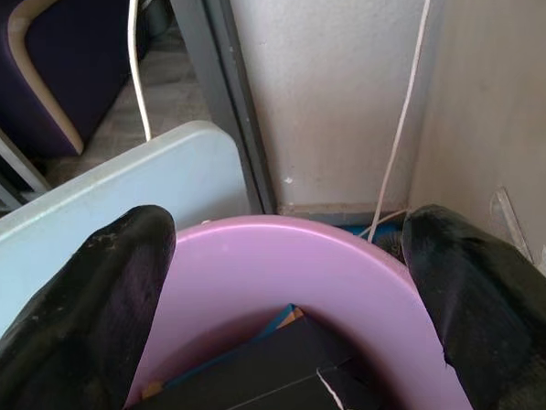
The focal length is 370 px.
Ranking pixel (x=16, y=167) and pixel (x=24, y=242) by distance from the camera, which comes out farther? Use a full sentence.
For pixel (x=16, y=167) versus pixel (x=24, y=242), the deeper object is pixel (x=16, y=167).
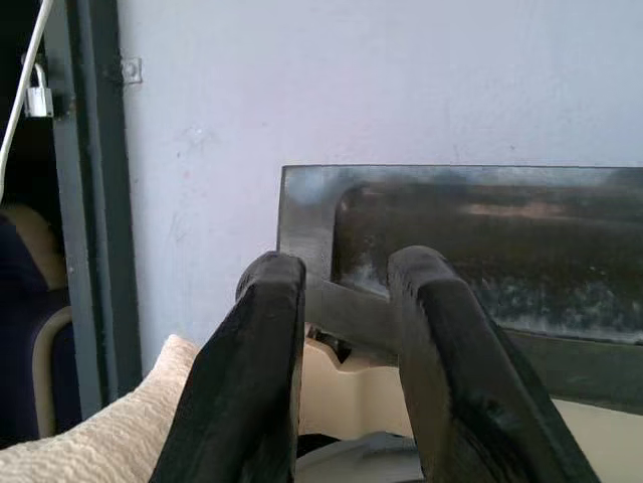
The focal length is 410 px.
Ranking pixel (x=152, y=326) and pixel (x=424, y=95) by distance from the camera, which comes out farther? Use a full sentence.
For pixel (x=152, y=326) versus pixel (x=424, y=95), the deeper object is pixel (x=152, y=326).
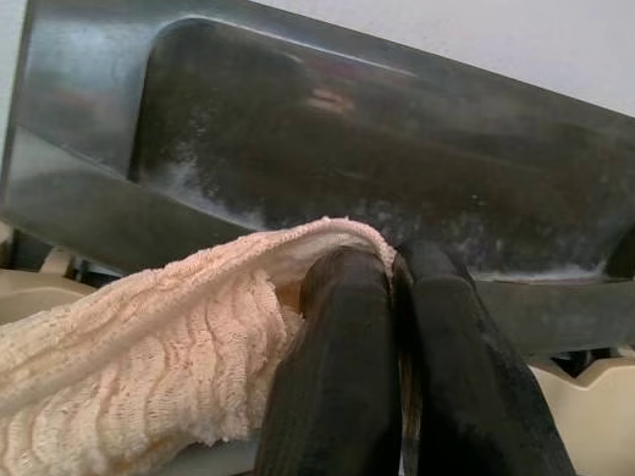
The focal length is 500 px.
Ranking pixel (x=193, y=7) and pixel (x=147, y=400) by distance from the camera, which comes out farther? Use a full sentence.
For pixel (x=193, y=7) versus pixel (x=147, y=400), the deeper object is pixel (x=193, y=7).
